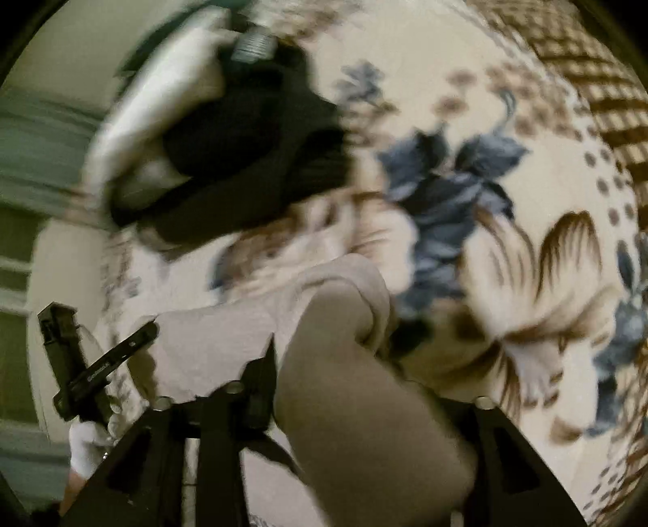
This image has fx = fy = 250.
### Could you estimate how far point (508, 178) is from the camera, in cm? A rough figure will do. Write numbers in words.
Thirteen centimetres.

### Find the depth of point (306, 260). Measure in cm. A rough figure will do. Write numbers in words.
Twenty-two centimetres.

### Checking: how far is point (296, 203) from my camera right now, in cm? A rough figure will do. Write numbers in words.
Twenty-four centimetres.

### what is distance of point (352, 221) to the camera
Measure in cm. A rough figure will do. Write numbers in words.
Twenty centimetres.

